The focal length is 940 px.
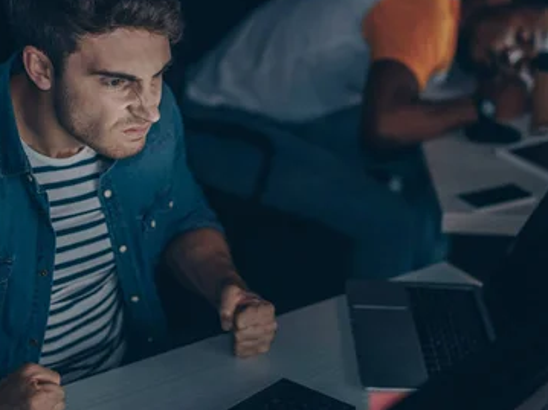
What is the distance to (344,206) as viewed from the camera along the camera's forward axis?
8.44 feet

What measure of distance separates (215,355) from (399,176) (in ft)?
4.64

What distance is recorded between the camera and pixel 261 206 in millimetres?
2624

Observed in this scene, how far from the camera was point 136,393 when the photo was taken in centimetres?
143

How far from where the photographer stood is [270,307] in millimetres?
1507

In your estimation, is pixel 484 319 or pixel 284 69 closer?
pixel 484 319

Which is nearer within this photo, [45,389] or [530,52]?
[45,389]

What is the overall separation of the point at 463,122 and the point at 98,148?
1.17m

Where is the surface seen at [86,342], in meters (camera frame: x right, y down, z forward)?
(-0.34, 0.25, 1.71)

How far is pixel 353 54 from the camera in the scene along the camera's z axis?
8.51ft

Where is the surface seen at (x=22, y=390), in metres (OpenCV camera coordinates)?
(-0.34, 0.25, 1.27)

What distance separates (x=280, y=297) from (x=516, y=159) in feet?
2.78

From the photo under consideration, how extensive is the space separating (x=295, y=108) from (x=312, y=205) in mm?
333

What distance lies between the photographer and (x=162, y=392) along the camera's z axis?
143cm

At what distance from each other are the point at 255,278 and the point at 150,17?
141cm

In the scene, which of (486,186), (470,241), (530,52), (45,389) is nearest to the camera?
(45,389)

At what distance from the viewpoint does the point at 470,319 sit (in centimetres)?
163

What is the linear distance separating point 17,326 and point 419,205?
1.42 m

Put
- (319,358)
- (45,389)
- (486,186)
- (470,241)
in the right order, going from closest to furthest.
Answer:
(45,389) < (319,358) < (486,186) < (470,241)

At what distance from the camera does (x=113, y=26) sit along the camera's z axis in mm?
1456

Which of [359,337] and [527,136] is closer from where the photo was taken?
[359,337]

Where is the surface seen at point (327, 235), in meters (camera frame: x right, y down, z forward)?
(0.15, 0.09, 2.67)

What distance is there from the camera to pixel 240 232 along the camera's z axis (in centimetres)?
272
